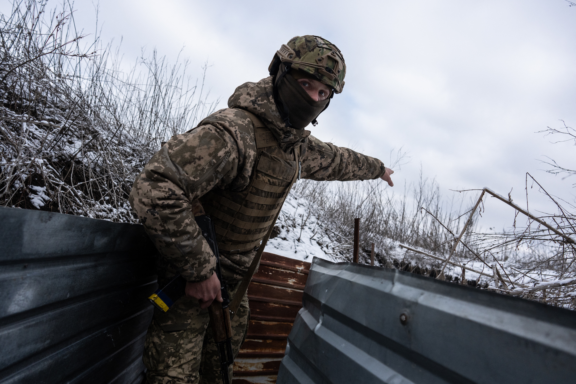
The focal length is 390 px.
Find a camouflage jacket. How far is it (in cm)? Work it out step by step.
Position in the image: (224, 171)
Endpoints: (145, 227), (304, 130)
Size in pixels = sqrt((304 - 145)**2 + (227 - 130)**2) = 186 px
True size ~ 56.5 cm
Depth = focal length * true size / size in pixels = 390 * 56.5 / 186 = 118.5 cm
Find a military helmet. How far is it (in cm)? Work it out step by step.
Position in the image: (313, 59)
Endpoints: (280, 47), (345, 72)
Size in pixels = sqrt((345 - 280)**2 + (72 - 47)**2) = 70 px
True size ~ 25.9 cm
Depth = focal length * true size / size in pixels = 390 * 25.9 / 70 = 144.3 cm
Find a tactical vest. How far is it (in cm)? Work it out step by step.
Position in the image: (255, 197)
Endpoints: (223, 252), (277, 141)
Size in pixels = sqrt((277 - 223)**2 + (252 - 141)**2) = 123 px
True size ~ 43.9 cm
Depth = focal length * true size / size in pixels = 390 * 43.9 / 123 = 139.2 cm
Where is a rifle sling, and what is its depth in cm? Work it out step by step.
Position in the image: (260, 250)
Endpoints: (230, 315), (298, 147)
Size in pixels = sqrt((298 - 230)**2 + (315 - 147)**2) = 181 px
True size ~ 66.9 cm
Depth = focal length * true size / size in pixels = 390 * 66.9 / 181 = 144.1 cm
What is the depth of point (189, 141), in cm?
116.0
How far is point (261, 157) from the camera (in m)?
1.339
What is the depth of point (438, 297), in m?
0.764
